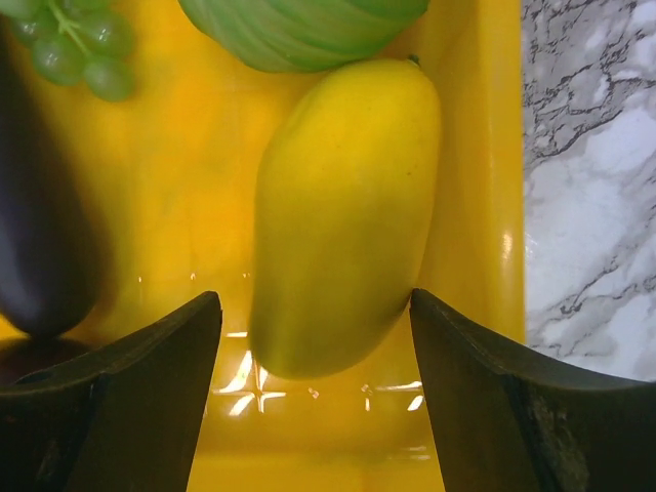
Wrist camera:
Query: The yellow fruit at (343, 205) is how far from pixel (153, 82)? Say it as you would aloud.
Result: One hundred twenty-seven millimetres
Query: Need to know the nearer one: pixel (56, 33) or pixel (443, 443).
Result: Pixel (443, 443)
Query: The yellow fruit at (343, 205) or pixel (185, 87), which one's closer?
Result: The yellow fruit at (343, 205)
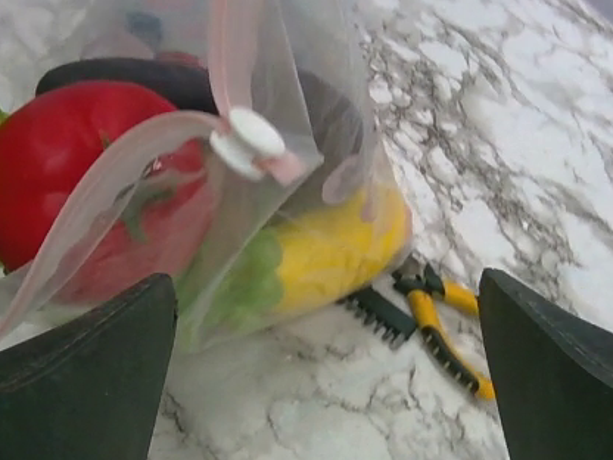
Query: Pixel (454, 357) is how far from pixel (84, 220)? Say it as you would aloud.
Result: Two hundred seventy-five millimetres
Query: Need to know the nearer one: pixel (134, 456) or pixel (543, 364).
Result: Pixel (543, 364)
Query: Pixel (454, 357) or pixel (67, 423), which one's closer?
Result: Pixel (67, 423)
